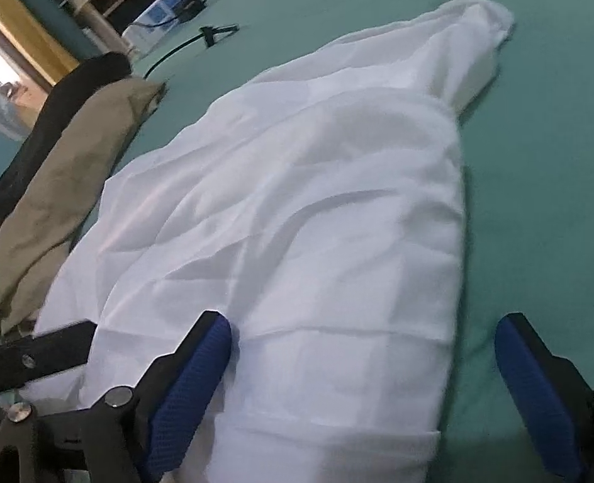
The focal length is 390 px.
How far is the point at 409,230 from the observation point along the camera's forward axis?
0.106 meters

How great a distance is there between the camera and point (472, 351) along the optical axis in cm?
10.2

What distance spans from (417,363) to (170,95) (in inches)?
15.61

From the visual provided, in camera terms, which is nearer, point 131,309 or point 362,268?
point 362,268

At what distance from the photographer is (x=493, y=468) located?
0.268 feet

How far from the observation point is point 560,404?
0.202ft

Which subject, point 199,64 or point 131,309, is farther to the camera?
point 199,64

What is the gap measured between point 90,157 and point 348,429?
14.77 inches

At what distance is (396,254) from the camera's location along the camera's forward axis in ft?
0.334

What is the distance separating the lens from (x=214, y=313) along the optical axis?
0.369 ft

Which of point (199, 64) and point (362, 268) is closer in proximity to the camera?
point (362, 268)

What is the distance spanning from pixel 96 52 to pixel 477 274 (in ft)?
5.467

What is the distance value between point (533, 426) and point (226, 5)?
62.2cm

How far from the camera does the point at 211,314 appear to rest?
11.3 centimetres

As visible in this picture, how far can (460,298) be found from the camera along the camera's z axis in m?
0.112

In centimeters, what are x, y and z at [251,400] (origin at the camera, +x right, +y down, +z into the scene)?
(-1.3, 4.2, 9.8)

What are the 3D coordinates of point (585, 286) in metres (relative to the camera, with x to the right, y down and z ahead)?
(0.082, 0.015, 0.089)
